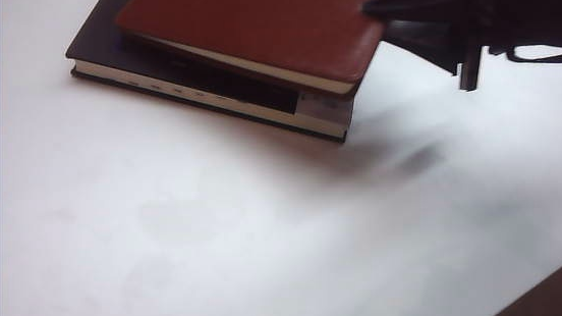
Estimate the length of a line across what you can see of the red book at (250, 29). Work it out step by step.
Real span ≈ 21.9 cm
Endpoints: (122, 29), (383, 29)
Span in the image = 383 - 122 = 261 px
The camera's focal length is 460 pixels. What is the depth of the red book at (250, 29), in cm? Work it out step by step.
Distance = focal length × real span / span in the image = 460 × 21.9 / 261 = 38.6 cm
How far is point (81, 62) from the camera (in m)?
0.390
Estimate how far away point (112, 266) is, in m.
0.329
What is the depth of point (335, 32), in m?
0.367
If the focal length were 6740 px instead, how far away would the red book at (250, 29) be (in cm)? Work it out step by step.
Distance = focal length × real span / span in the image = 6740 × 21.9 / 261 = 565.5 cm
